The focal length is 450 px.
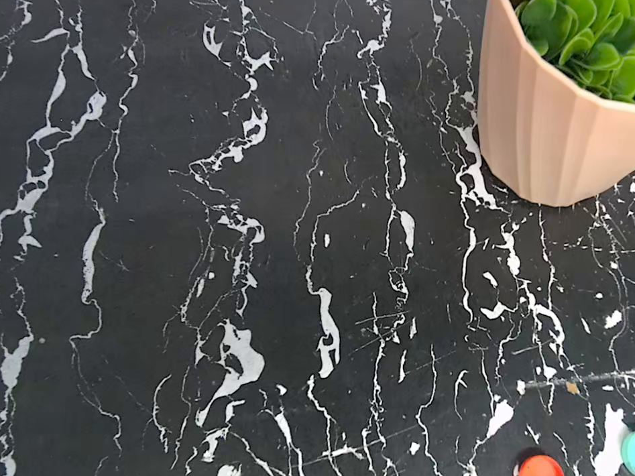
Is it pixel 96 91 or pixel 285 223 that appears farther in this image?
pixel 96 91

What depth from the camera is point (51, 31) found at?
1.249 ft

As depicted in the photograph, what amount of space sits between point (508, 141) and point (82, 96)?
281mm

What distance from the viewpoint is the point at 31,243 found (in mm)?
324

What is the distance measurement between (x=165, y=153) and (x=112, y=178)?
35mm

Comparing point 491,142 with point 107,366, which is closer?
point 491,142

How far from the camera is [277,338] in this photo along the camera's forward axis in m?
0.281

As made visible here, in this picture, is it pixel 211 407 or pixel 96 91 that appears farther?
pixel 96 91

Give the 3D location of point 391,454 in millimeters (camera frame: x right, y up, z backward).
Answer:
(42, -117, -247)

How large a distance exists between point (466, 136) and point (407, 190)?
0.059 meters

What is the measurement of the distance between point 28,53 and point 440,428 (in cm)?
35.8

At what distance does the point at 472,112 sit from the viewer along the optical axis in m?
0.319

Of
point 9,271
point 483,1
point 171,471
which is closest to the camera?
point 171,471

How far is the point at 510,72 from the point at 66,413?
0.954ft

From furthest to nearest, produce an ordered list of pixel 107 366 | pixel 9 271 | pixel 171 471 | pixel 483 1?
pixel 483 1 > pixel 9 271 > pixel 107 366 > pixel 171 471

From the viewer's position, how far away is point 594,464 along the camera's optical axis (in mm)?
224

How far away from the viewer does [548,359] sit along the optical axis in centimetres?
25.0

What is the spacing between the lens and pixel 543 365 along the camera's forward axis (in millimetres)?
249

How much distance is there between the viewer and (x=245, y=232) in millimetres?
308

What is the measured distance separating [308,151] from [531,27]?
0.163 metres

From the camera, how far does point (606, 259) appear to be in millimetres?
266

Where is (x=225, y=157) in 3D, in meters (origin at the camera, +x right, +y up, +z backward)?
(-0.055, 0.048, -0.329)

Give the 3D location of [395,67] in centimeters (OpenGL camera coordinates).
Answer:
(6.0, 11.6, -33.9)
